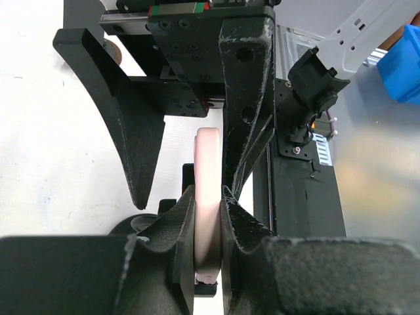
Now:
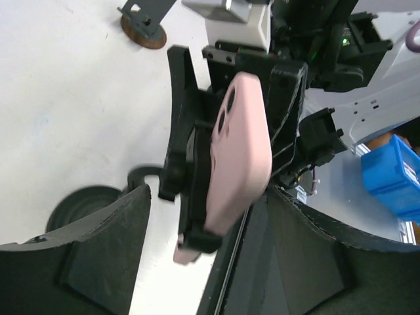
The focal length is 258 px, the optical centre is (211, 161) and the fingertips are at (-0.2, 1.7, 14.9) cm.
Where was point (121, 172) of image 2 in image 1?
[134, 211]
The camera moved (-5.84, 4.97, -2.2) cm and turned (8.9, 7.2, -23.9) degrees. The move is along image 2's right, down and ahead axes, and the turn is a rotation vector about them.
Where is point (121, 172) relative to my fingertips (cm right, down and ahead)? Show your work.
In image 1: (134, 211)
Lens distortion: small
Without the rotation = (134, 211) rotated by (-8.9, -7.2, 23.9) degrees = (71, 210)
Shift in x = 71 - 121 = -50 px
Pixels from centre = 71 - 211 = -140 px
Depth = (focal length · move right - pixels from centre · move ahead) / shift = (258 · (-5.84) - (-140) · (-2.2)) / (-50) = (-1506.72 - 308) / (-50) = -1814.72 / (-50) = 36.3 cm
Right of the camera = (x - centre x) · depth / focal length = (121 - 211) · 36.3 / 258 = -12.7 cm
Down from the camera = (y - centre y) · depth / focal length = (172 - 161) · 36.3 / 258 = 1.5 cm
From the fingertips = (right, down, depth) - fingertips = (-12.7, 1.5, 36.3) - (-0.2, 1.7, 14.9) = (-12.5, -0.2, 21.4) cm
If I closed now, would that point be between the fingertips? no
